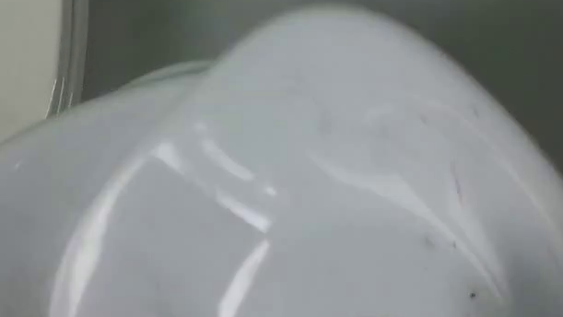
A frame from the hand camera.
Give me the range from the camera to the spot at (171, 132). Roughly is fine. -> Close to 160 millimeters.
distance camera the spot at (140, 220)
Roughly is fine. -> Somewhere near 165 millimeters.
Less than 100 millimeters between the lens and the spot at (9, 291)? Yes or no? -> no
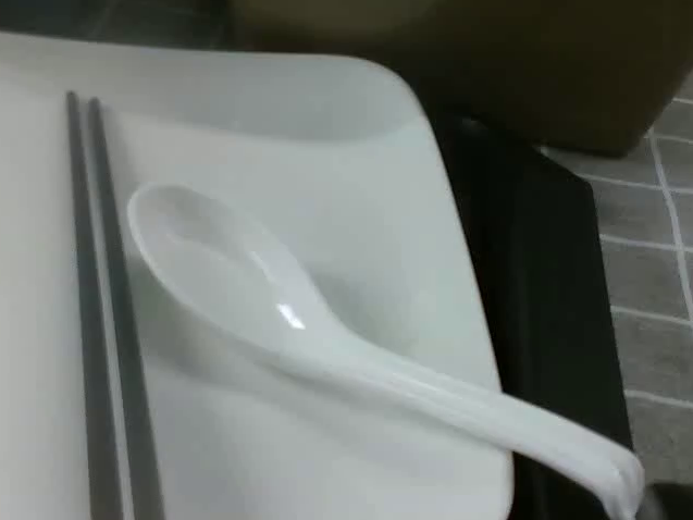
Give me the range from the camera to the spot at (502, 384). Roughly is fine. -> Close to 268 millimeters.
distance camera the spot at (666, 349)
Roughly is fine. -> Somewhere near 310 millimeters.
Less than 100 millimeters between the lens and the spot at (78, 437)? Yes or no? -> no
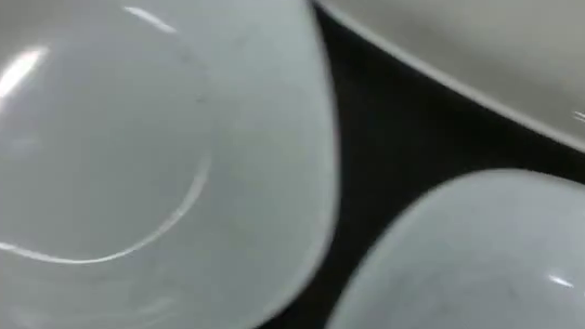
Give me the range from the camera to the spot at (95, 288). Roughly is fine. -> Close to 251 millimeters.
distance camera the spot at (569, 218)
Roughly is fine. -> Somewhere near 267 millimeters.
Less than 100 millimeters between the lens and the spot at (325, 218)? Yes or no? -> no
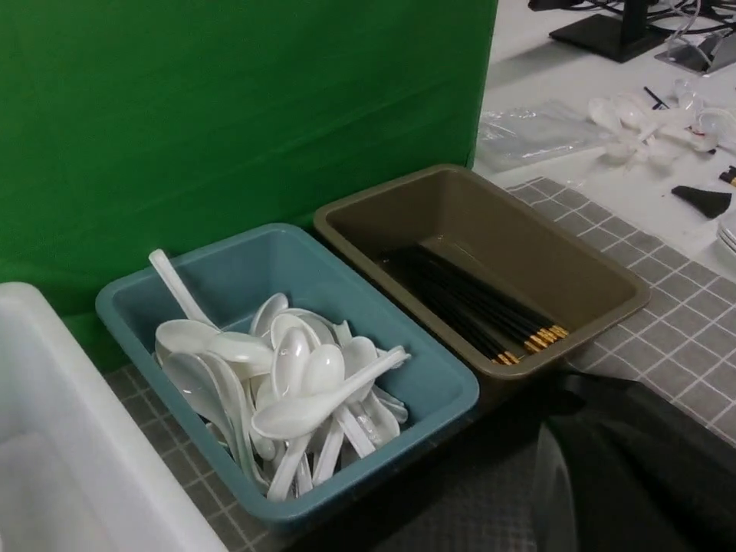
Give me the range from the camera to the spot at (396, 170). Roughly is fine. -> Close to 821 millimeters.
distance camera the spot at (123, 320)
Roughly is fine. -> Somewhere near 628 millimeters.
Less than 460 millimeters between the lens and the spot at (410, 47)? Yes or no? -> no
